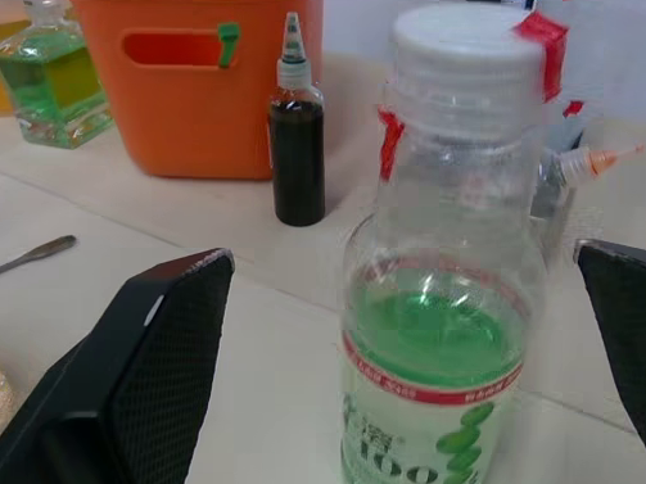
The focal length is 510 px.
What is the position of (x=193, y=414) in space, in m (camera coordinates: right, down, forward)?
(-0.020, 0.027, 0.080)

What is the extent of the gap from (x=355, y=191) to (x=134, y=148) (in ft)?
0.593

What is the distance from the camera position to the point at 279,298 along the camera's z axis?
318mm

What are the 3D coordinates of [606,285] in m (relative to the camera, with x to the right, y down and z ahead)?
(0.052, 0.008, 0.088)

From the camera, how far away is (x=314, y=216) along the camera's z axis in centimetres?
37.4

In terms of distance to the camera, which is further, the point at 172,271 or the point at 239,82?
the point at 239,82

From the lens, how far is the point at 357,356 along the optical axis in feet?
0.535

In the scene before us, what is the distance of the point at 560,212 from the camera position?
31.2cm

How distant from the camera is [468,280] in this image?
138mm

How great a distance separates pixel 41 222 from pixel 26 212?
0.072 feet

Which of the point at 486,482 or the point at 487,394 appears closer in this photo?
the point at 487,394

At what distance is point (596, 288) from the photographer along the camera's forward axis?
92mm

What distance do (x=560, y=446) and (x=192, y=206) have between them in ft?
0.975

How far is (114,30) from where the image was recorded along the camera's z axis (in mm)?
348

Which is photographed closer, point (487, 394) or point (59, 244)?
point (487, 394)

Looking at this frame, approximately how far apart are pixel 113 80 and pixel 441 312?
32.8cm

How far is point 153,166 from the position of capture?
0.416m

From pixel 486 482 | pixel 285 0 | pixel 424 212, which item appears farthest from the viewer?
pixel 285 0

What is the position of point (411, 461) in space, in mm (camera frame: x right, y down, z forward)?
(31, 77, 176)

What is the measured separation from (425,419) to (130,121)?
0.331 meters

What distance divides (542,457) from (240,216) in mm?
256

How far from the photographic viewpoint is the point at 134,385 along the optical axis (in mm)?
63

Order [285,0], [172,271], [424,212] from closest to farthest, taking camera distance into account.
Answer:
[172,271] < [424,212] < [285,0]
